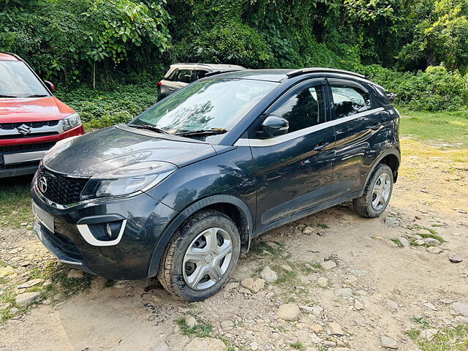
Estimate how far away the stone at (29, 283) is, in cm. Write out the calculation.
Endpoints: (18, 288), (42, 279)
Physical size ≈ 20.5 cm
Size in pixels = √((42 − 18)² + (288 − 279)²) = 26 px
Focal length ≈ 380 px
Distance = focal length × physical size / size in pixels = 380 × 20.5 / 26 = 299.6 cm
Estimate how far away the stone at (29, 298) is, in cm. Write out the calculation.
Endpoints: (15, 301), (40, 294)
Physical size ≈ 19.5 cm
Size in pixels = √((40 − 15)² + (301 − 294)²) = 26 px
Distance = focal length × physical size / size in pixels = 380 × 19.5 / 26 = 285.0 cm
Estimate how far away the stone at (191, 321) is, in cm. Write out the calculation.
Endpoints: (184, 321), (197, 321)
Physical size ≈ 8.7 cm
Size in pixels = 197 − 184 = 13 px
Distance = focal length × physical size / size in pixels = 380 × 8.7 / 13 = 254.3 cm
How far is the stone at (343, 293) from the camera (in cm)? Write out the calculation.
Endpoints: (334, 292), (352, 292)
Physical size ≈ 14.5 cm
Size in pixels = 352 − 334 = 18 px
Distance = focal length × physical size / size in pixels = 380 × 14.5 / 18 = 306.1 cm
